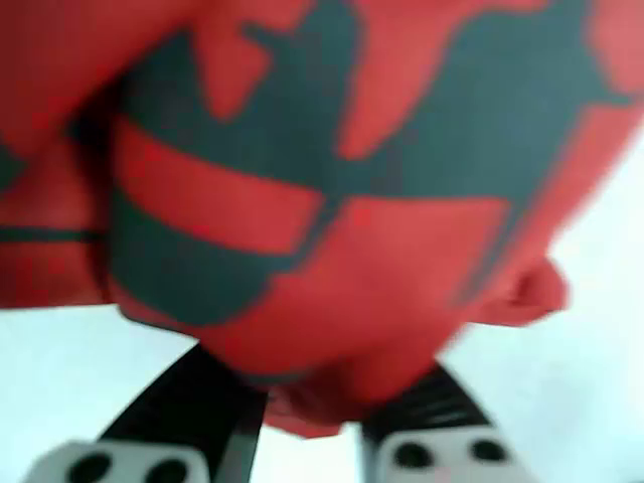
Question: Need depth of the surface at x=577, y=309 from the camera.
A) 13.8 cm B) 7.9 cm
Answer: A

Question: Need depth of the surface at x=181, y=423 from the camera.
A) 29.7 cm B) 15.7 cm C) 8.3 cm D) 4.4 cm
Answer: C

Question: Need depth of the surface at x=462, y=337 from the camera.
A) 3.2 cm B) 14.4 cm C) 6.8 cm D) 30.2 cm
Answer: B

